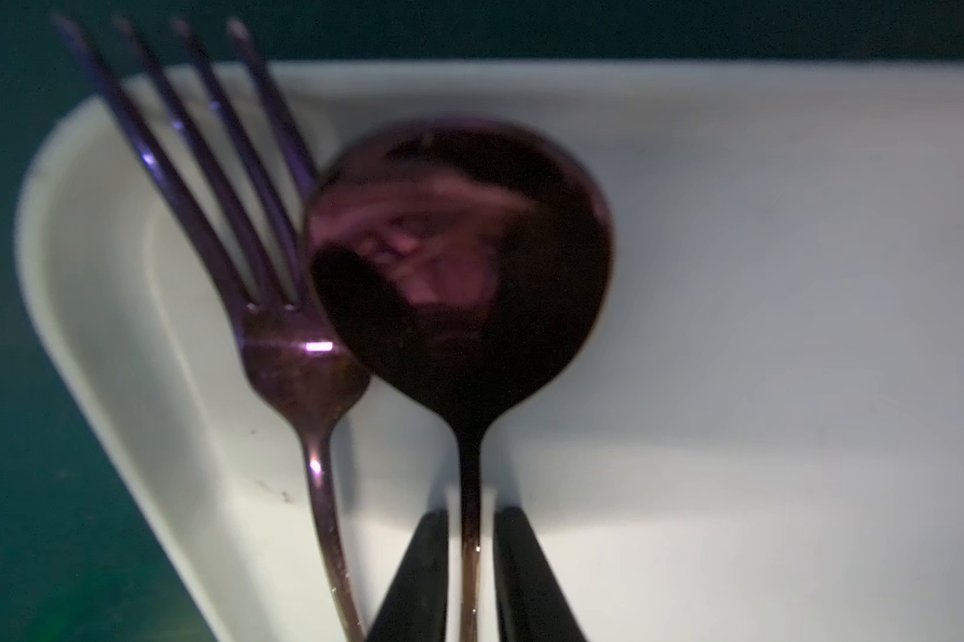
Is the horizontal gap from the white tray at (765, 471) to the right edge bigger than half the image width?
no
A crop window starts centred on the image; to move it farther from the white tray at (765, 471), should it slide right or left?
left
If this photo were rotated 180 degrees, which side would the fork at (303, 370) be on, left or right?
right
